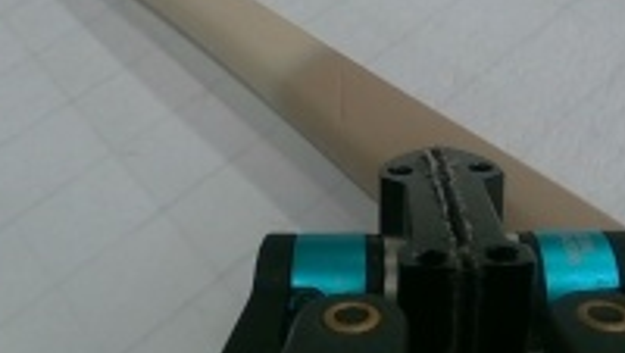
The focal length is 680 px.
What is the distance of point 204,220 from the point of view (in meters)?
0.132

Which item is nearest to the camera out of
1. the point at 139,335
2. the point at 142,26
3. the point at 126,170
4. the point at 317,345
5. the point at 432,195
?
the point at 317,345

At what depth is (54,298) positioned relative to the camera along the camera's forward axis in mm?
128

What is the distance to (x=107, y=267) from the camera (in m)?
0.130

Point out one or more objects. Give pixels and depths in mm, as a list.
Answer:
- handle (329,98): 138 mm

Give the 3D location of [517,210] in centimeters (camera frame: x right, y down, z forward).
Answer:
(3.4, 0.6, 11.0)

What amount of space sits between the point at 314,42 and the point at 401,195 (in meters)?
0.067

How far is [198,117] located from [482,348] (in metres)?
0.090

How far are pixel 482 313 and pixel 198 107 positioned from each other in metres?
0.091

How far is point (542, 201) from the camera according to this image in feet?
0.392

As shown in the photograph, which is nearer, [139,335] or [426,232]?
[426,232]

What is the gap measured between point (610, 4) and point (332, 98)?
65 mm

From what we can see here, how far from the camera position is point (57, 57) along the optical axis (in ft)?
0.536

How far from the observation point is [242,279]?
4.88 inches

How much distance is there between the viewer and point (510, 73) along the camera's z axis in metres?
0.140

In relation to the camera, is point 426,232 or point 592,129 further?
point 592,129

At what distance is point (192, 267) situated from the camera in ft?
0.416

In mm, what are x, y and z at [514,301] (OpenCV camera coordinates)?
(22, 14, 73)
